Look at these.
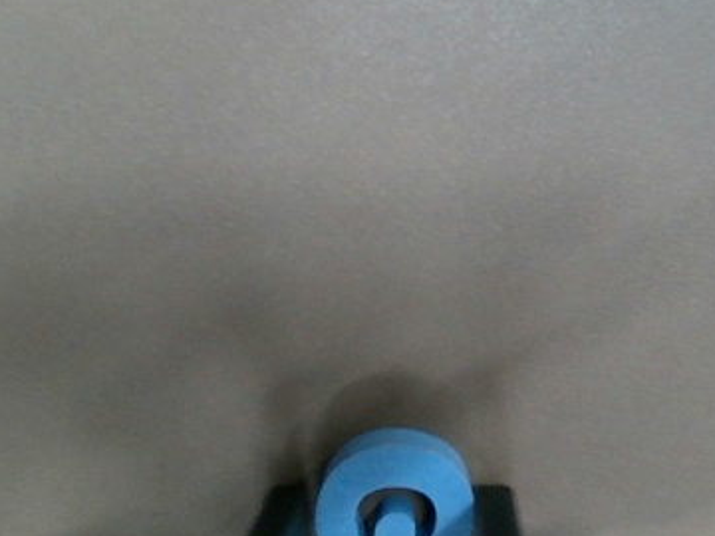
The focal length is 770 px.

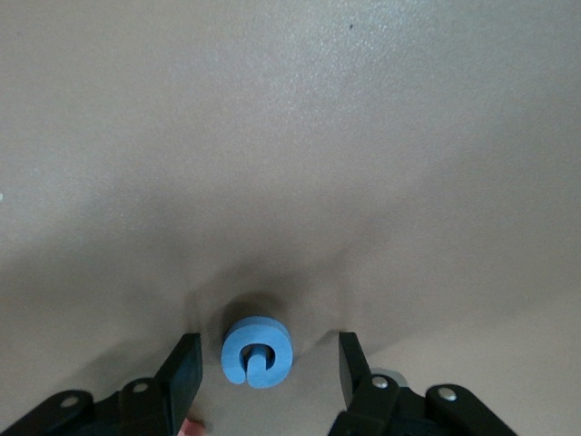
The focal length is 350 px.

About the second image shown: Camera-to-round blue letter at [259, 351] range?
6.0in.
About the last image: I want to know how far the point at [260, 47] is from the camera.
5.3in.
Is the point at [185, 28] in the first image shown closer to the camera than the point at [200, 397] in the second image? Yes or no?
Yes.
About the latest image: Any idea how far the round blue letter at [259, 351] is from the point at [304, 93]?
4.3in.
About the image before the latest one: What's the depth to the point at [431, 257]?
5.7in.
